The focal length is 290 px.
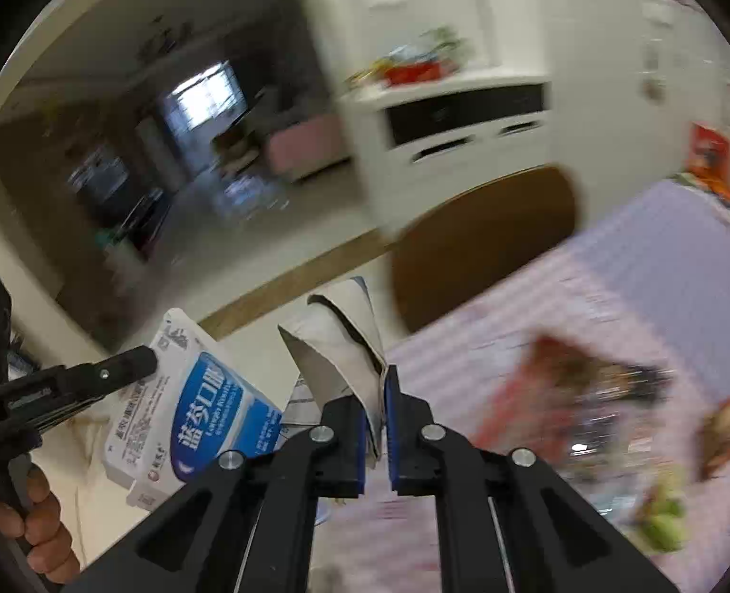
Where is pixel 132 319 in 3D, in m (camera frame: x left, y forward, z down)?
(2.097, 2.016, 0.194)

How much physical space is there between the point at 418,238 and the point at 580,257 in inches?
10.48

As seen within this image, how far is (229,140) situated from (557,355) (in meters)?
3.212

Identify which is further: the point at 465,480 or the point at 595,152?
the point at 595,152

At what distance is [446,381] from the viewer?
30.8 centimetres

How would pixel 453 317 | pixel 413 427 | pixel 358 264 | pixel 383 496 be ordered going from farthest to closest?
pixel 358 264, pixel 453 317, pixel 383 496, pixel 413 427

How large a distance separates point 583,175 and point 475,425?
55.84 inches

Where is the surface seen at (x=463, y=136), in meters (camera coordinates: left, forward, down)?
(-0.373, 0.953, -0.613)

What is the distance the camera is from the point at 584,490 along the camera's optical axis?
178mm

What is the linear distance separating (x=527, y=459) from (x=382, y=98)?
976mm

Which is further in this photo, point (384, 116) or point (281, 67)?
point (281, 67)

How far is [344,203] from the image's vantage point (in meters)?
2.171

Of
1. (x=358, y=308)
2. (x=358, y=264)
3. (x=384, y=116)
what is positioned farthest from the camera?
(x=358, y=264)

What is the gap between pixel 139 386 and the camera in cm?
16.0

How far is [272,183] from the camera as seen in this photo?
2.956 metres

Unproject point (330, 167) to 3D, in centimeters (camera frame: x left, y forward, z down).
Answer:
(35.8, 277.5, -132.0)

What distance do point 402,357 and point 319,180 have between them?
260.8 centimetres

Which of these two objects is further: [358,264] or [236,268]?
[236,268]

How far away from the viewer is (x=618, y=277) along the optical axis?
321 mm

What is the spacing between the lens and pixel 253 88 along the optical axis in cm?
429.3

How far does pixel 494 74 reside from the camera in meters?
0.869

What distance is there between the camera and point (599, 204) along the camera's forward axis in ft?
3.362

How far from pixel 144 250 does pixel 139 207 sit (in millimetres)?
999
